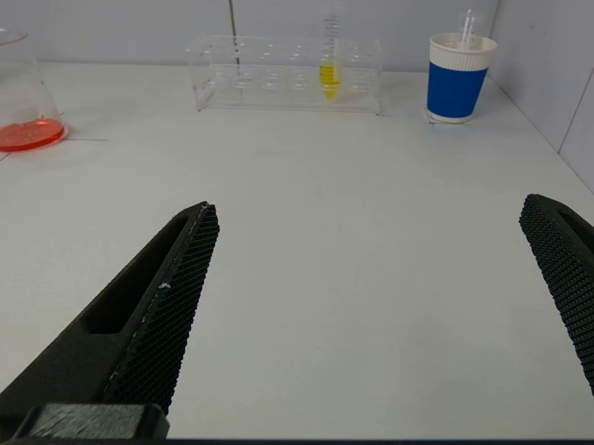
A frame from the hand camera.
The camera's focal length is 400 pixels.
- the point at (309, 418) depth value: 0.21 m
- depth of the point at (365, 422): 0.21 m
- the point at (127, 78) z distance from camera: 0.63 m
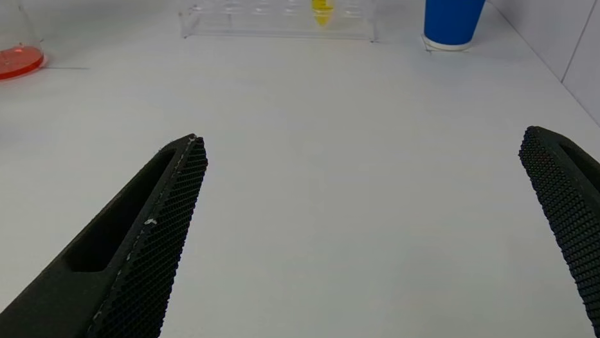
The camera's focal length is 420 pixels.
- the point at (442, 10) depth value: 0.45 m
- depth of the point at (253, 48): 0.49 m
- the point at (492, 90) z distance from camera: 0.42 m
